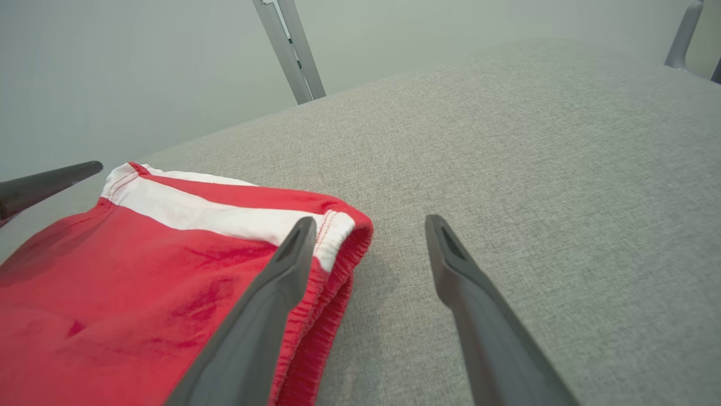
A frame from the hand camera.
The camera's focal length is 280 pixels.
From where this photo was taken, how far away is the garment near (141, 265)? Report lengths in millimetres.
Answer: Roughly 174 mm.
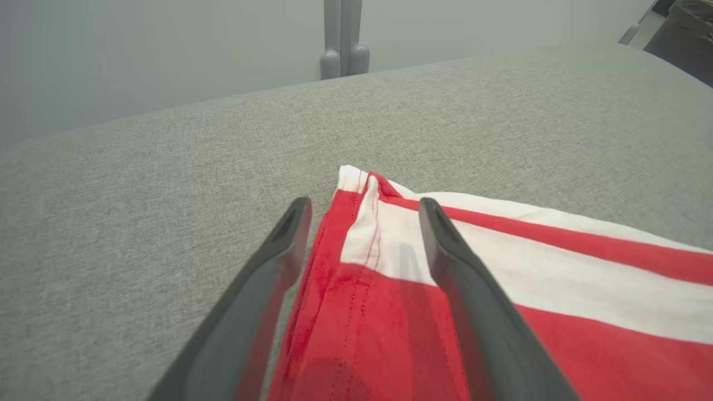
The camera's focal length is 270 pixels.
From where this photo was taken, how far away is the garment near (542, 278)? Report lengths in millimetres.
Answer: Roughly 129 mm.
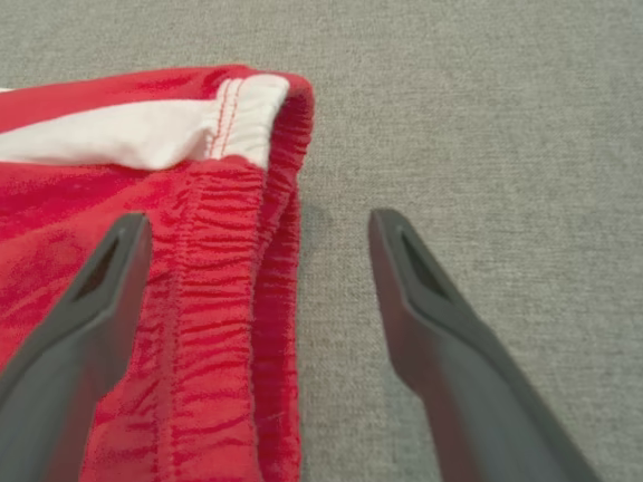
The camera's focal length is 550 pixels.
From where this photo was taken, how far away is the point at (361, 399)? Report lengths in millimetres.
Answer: Roughly 146 mm.
